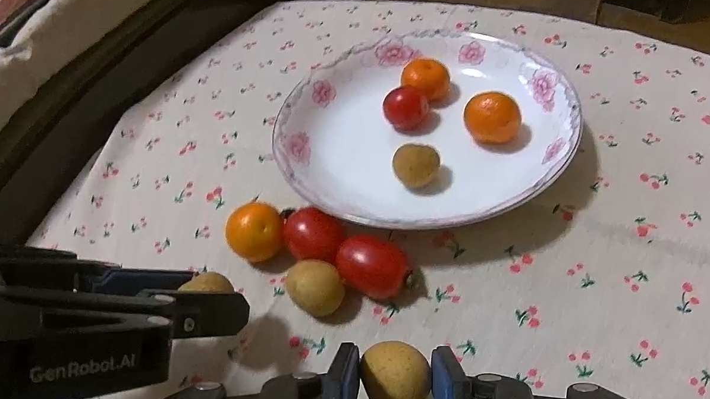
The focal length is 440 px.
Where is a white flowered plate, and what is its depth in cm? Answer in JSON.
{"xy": [334, 141], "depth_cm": 28.0}
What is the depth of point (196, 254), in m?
0.257
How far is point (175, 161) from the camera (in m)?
0.310
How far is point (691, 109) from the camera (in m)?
0.263
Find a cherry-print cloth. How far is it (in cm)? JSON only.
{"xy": [681, 272], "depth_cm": 19.9}
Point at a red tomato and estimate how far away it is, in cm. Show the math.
Location: (407, 103)
Edge pixels: (390, 91), (421, 122)
Apparent size = √((421 − 390)² + (122 − 91)²) = 44 px
Physical size ≈ 2.8 cm
Depth = focal length × physical size ÷ apparent size = 440 × 2.8 ÷ 44 = 28.0 cm
